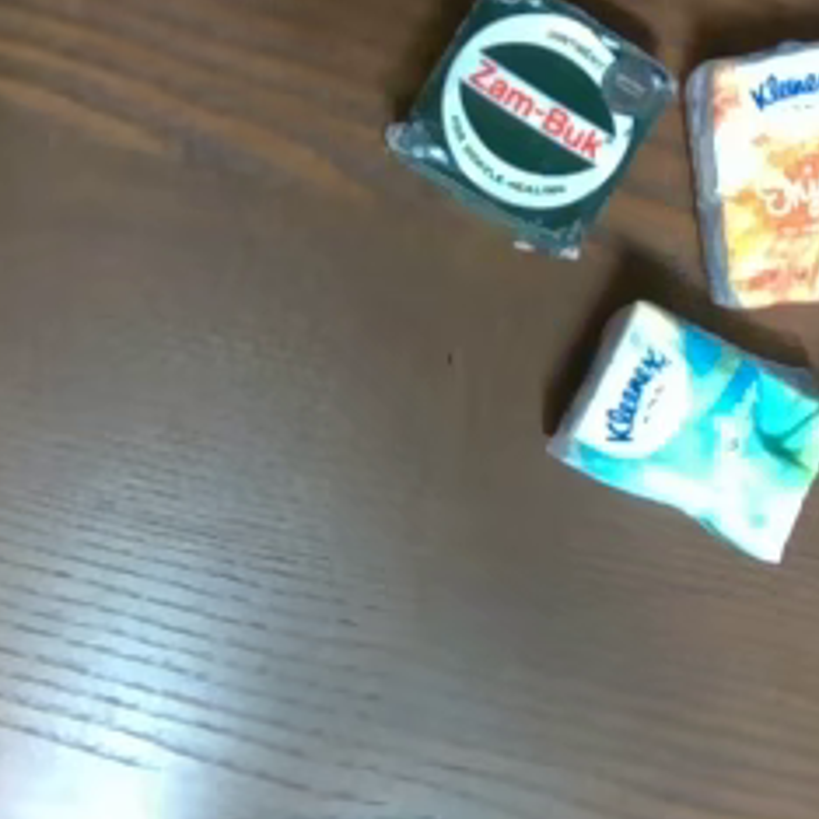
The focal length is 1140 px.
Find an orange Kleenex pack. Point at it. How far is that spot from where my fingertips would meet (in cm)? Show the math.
Where the fingertips would meet: at (437, 681), depth ≈ 9.5 cm
Orange Kleenex pack: at (785, 138), depth ≈ 32.8 cm
Ahead = object depth − fingertip depth = 32.8 − 9.5 = 23.3 cm
Right of the fingertips ≈ 9.8 cm
Down from the fingertips ≈ -7.4 cm
Distance = √(ahead² + right² + down²) = √(23.3² + 9.8² + (-7.4)²) = 26.3 cm
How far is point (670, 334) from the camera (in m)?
0.324
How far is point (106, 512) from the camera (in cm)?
33.3
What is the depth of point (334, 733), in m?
0.343
